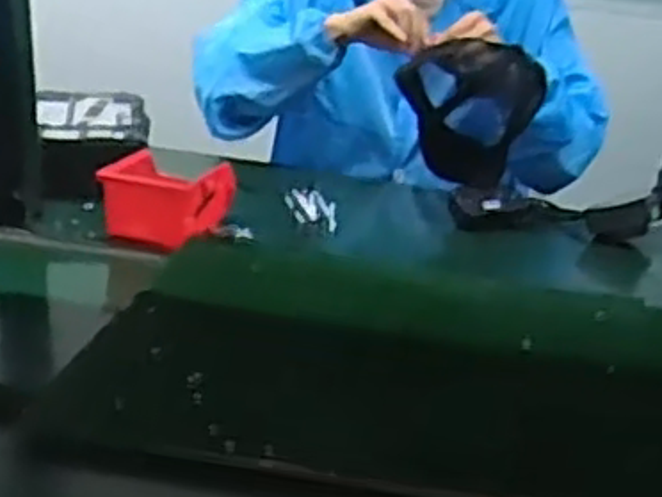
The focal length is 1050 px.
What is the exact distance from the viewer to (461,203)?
1281 mm

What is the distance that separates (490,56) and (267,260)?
392 millimetres

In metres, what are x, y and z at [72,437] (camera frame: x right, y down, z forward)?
(-0.196, 0.143, 0.799)

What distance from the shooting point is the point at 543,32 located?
4.883 feet

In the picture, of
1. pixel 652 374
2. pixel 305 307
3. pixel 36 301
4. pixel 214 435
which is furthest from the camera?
pixel 36 301

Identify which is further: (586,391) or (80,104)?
(80,104)

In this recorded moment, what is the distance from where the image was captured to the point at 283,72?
1373mm

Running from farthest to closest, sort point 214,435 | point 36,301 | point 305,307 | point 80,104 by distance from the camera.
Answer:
point 80,104 → point 36,301 → point 305,307 → point 214,435

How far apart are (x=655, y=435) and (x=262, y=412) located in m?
0.344

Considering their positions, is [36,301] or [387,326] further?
[36,301]

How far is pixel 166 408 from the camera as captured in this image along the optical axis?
31.96 inches

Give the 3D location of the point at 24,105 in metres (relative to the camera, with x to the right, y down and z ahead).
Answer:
(-0.320, -0.148, 1.120)

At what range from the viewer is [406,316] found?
1004 millimetres

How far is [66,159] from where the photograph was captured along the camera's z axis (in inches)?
49.17

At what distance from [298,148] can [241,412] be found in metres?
0.751

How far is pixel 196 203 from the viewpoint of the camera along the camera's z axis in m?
1.146

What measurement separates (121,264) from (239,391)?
0.350 meters

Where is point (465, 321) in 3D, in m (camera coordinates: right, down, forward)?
(0.128, 0.070, 0.993)

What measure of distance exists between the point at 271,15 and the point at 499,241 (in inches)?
18.04

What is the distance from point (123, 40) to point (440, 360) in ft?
2.935

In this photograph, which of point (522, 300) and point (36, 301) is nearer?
point (522, 300)

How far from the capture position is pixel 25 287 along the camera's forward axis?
118.2 cm

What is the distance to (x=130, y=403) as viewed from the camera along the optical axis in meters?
0.809
